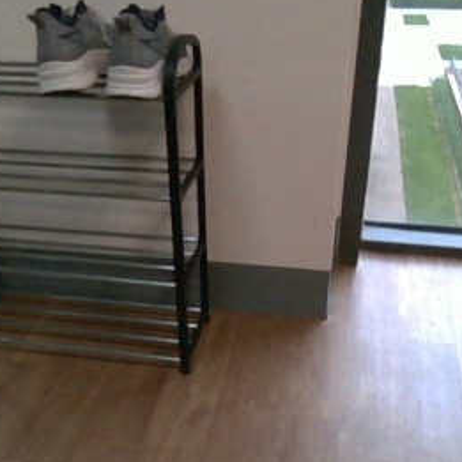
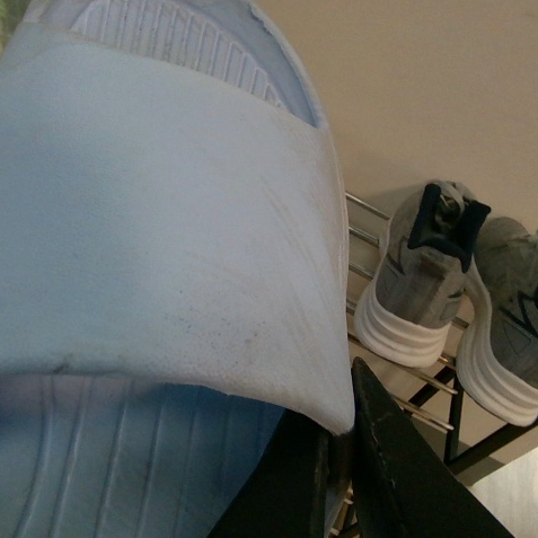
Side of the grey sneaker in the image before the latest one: left.
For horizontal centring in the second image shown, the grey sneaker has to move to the left.
